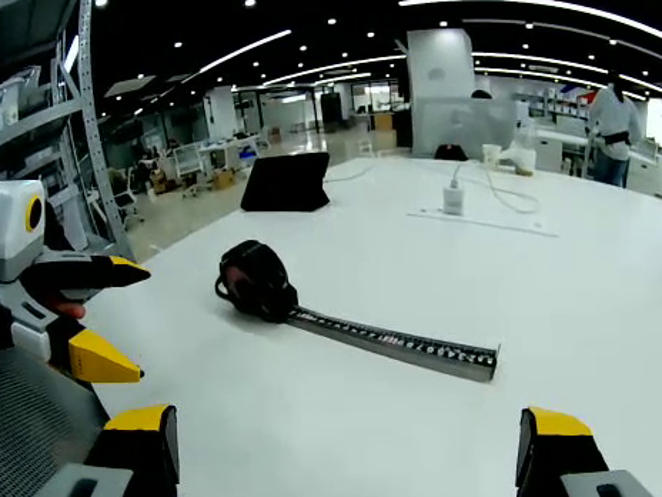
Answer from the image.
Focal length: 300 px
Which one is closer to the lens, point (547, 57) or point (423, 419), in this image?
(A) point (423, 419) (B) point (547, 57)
(A)
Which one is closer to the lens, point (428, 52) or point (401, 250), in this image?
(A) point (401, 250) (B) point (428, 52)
(A)
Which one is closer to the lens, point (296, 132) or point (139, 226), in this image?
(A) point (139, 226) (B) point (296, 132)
(A)
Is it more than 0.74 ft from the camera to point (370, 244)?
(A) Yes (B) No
(A)
